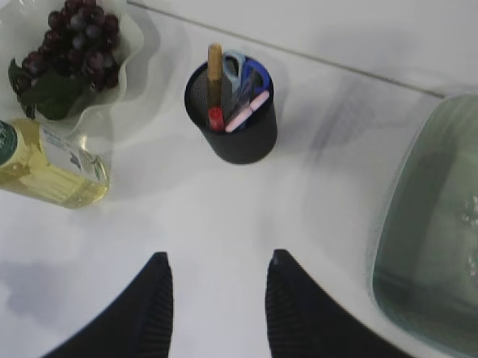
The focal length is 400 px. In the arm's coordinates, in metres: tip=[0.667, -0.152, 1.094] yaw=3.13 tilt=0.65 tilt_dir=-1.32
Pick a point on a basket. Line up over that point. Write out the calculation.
Basket: pixel (412, 243)
Spot straight below the gripper: (268, 257)
Offset right in the picture ≈ 0.140 m
Offset up in the picture ≈ 0.012 m
Picture right, in the arm's axes = (cos(yaw), sin(yaw)) = (cos(3.13), sin(3.13)) = (-1.000, 0.012)
Picture up, in the arm's axes = (-sin(yaw), cos(yaw)) = (-0.012, -1.000)
Move = offset right × picture right + offset up × picture up = 0.140 × (-1.000, 0.012) + 0.012 × (-0.012, -1.000) = (-0.140, -0.010) m
Goal = tip + move = (0.667, -0.152) + (-0.140, -0.010) = (0.527, -0.162) m
Length of the move = √((-0.140)² + (-0.010)²) = 0.140 m
Lined up already (within 0.02 m)? 0.140 ≥ 0.02, so no
